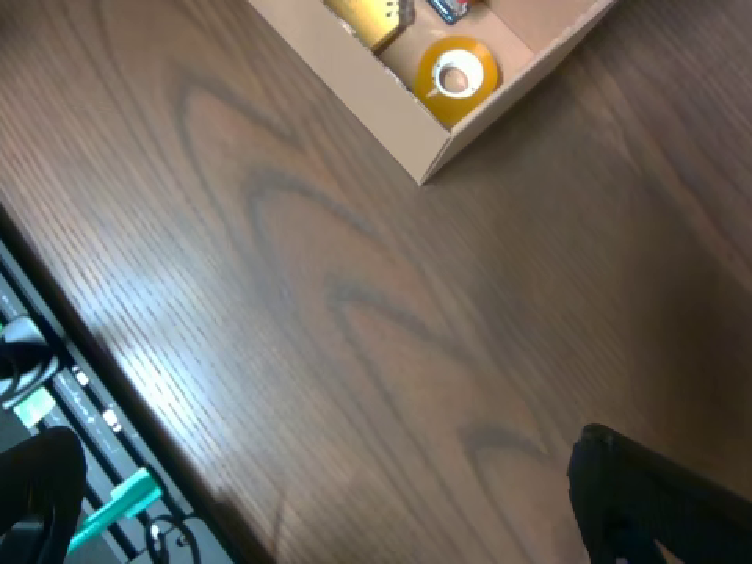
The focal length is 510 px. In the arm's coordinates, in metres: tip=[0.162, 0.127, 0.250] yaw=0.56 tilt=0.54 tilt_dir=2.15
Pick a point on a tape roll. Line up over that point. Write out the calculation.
Tape roll: at (458, 68)
Spot straight below the gripper: (325, 370)
Offset right in the image ~ 0.092 m
Offset up in the image ~ 0.213 m
Image right, in the arm's axes = (cos(yaw), sin(yaw)) = (cos(0.56), sin(0.56)) = (0.847, 0.531)
Image up, in the arm's axes = (-sin(yaw), cos(yaw)) = (-0.531, 0.847)
Move = offset right * image right + offset up * image up = 0.092 * (0.847, 0.531) + 0.213 * (-0.531, 0.847) = (-0.035, 0.229) m
New position = tip + move = (0.162, 0.127) + (-0.035, 0.229) = (0.127, 0.356) m
Distance to move = sqrt((-0.035)**2 + 0.229**2) = 0.232 m
Lined up already (within 0.02 m)? 0.232 >= 0.02, so no
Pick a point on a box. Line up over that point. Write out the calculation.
Box: at (531, 30)
Spot straight below the gripper: (325, 370)
Offset right in the image ~ 0.149 m
Offset up in the image ~ 0.247 m
Image right, in the arm's axes = (cos(yaw), sin(yaw)) = (cos(0.56), sin(0.56)) = (0.847, 0.531)
Image up, in the arm's axes = (-sin(yaw), cos(yaw)) = (-0.531, 0.847)
Move = offset right * image right + offset up * image up = 0.149 * (0.847, 0.531) + 0.247 * (-0.531, 0.847) = (-0.005, 0.288) m
New position = tip + move = (0.162, 0.127) + (-0.005, 0.288) = (0.157, 0.415) m
Distance to move = sqrt((-0.005)**2 + 0.288**2) = 0.288 m
Lined up already (within 0.02 m)? 0.288 >= 0.02, so no
